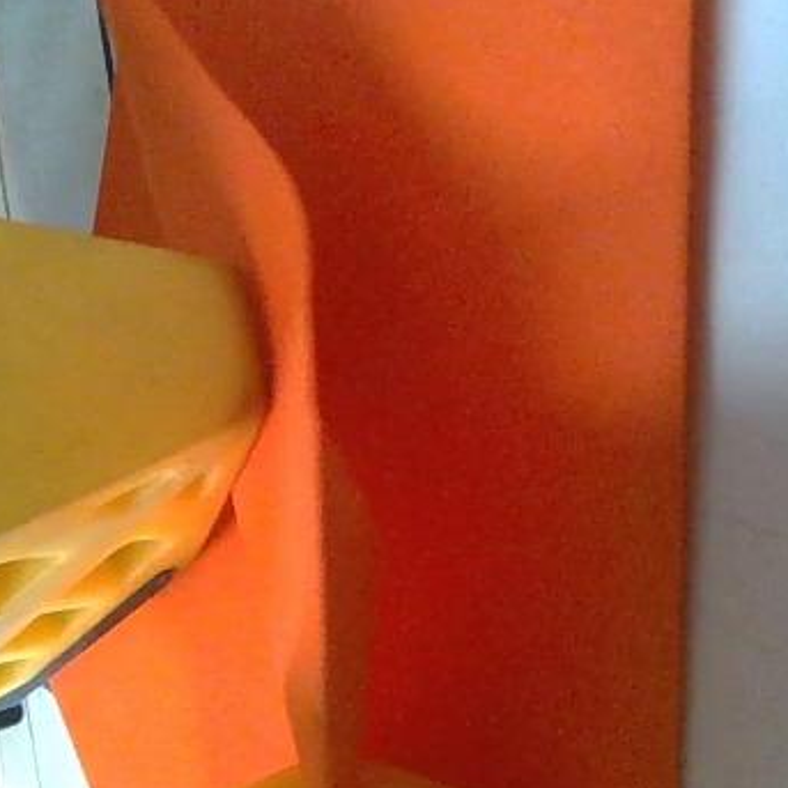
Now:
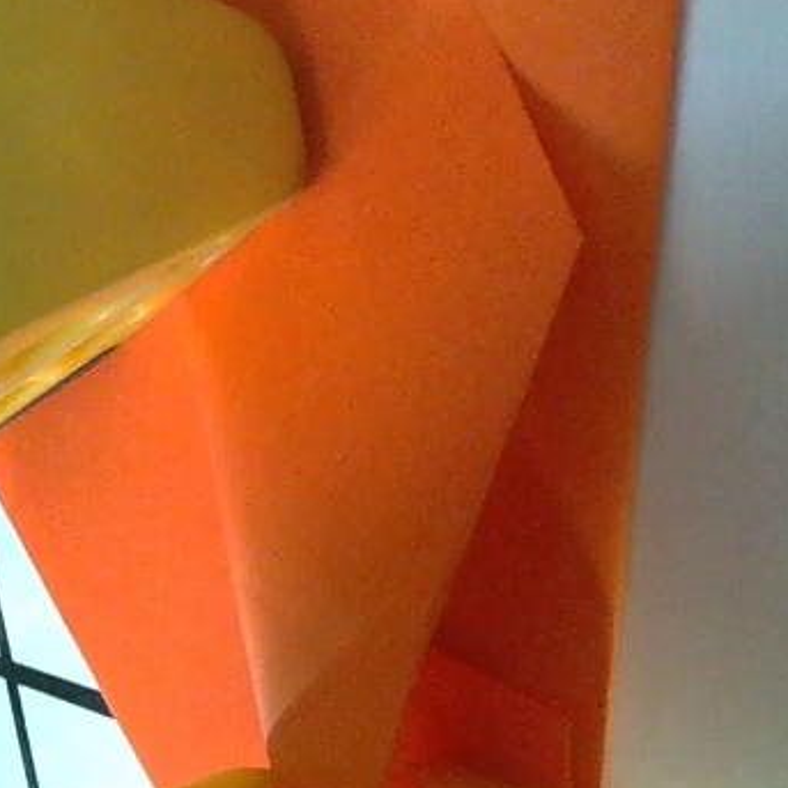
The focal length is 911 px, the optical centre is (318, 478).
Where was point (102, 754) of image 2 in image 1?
out of view
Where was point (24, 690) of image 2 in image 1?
out of view
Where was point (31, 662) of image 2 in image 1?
out of view
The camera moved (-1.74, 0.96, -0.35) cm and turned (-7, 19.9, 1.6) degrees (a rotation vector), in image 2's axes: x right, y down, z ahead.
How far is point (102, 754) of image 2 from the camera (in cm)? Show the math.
In image 1: out of view, so can't triangulate
Depth by eye ≈ 13.9 cm
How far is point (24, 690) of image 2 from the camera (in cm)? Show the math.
In image 1: out of view, so can't triangulate
Depth by eye ≈ 15.2 cm
